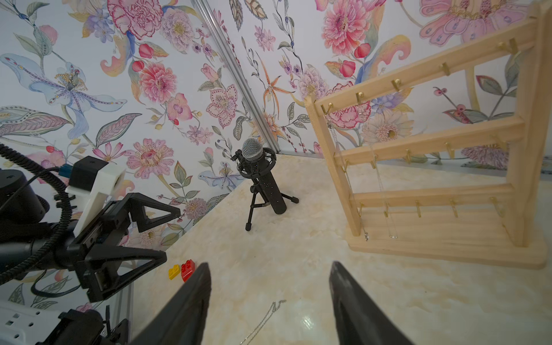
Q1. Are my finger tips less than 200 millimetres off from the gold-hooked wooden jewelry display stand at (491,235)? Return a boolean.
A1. false

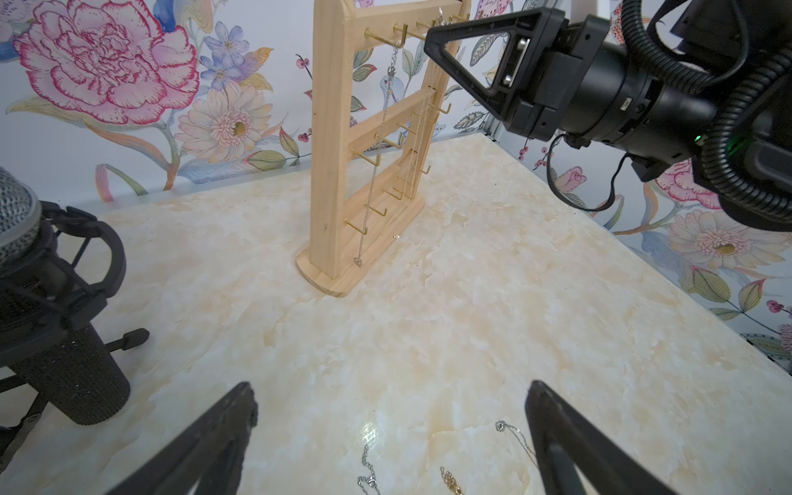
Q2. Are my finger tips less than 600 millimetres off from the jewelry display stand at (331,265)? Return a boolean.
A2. true

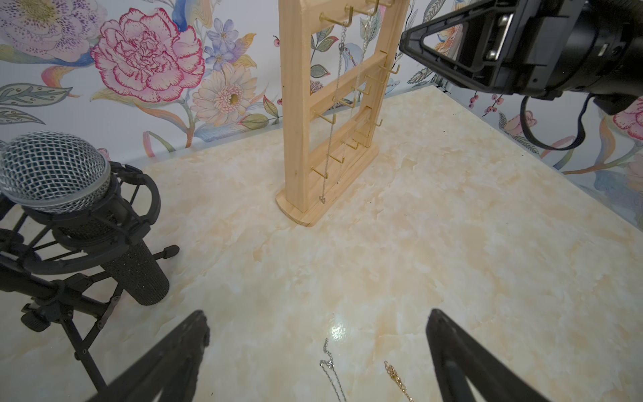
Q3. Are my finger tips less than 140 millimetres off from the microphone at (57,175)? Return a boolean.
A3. false

